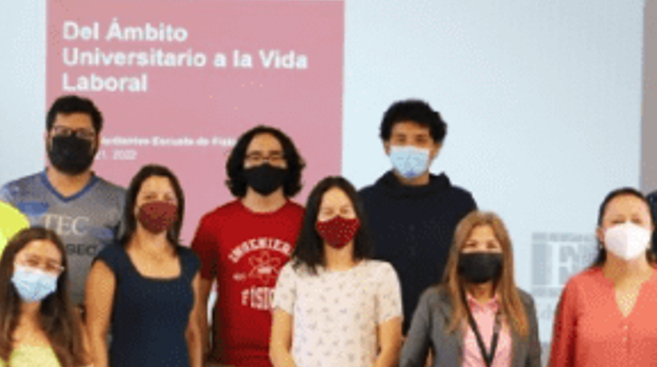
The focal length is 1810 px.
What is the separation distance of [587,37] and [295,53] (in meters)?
1.13

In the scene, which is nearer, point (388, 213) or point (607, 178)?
point (388, 213)

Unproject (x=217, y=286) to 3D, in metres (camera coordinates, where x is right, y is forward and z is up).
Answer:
(-0.30, 4.85, -0.27)

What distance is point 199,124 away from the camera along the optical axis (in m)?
6.90

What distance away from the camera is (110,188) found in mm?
4919

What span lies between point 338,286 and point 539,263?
2.50 m

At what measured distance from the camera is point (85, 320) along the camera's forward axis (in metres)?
4.63

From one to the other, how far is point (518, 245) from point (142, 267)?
2632mm

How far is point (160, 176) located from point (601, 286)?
45.3 inches

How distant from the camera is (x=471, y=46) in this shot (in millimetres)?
6970

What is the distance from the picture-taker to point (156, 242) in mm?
4622

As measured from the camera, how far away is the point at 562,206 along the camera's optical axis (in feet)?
22.8

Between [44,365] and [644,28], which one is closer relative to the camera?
[44,365]

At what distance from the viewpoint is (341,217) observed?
15.0ft

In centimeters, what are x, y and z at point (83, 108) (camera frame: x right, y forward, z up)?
(-66, 486, 20)

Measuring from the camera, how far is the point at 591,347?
447 centimetres

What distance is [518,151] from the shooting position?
274 inches

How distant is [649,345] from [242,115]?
9.19 feet

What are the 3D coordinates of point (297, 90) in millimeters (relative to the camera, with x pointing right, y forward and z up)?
(-117, 6893, 355)

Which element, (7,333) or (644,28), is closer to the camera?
(7,333)

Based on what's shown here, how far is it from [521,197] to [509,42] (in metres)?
0.60
